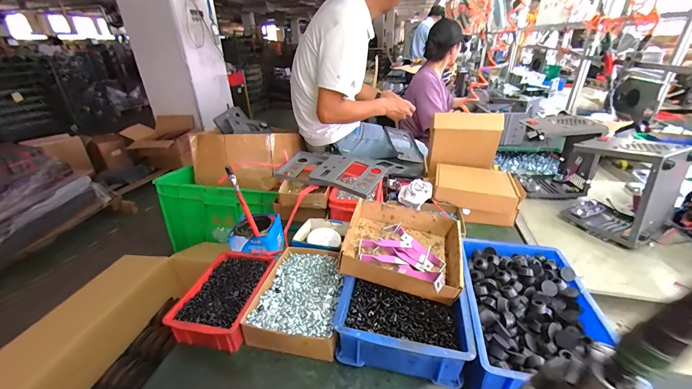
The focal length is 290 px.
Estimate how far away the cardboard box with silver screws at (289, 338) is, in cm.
58.1
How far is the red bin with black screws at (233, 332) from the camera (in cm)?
57.2
